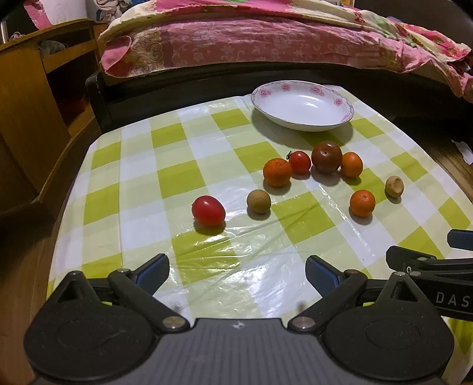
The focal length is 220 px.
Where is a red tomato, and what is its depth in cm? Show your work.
Pixel: (207, 210)
Opposite edges: (194, 201), (222, 222)
Size in pixels = sqrt((222 - 194)^2 + (222 - 201)^2) = 35 px
Real size ≈ 3.5 cm
Distance from the camera = focal length * real size / size in pixels = 220 * 3.5 / 35 = 22.0 cm
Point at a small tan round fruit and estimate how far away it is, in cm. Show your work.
Pixel: (258, 201)
Opposite edges: (247, 197), (270, 205)
Size in pixels = sqrt((270 - 247)^2 + (205 - 197)^2) = 24 px
Real size ≈ 2.6 cm
Distance from the camera = focal length * real size / size in pixels = 220 * 2.6 / 24 = 23.8 cm
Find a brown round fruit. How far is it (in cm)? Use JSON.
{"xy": [325, 157], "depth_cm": 24.8}
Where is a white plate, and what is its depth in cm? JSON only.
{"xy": [296, 104], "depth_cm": 38.4}
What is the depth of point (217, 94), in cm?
41.2
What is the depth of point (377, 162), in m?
0.28
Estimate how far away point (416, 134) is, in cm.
82.3
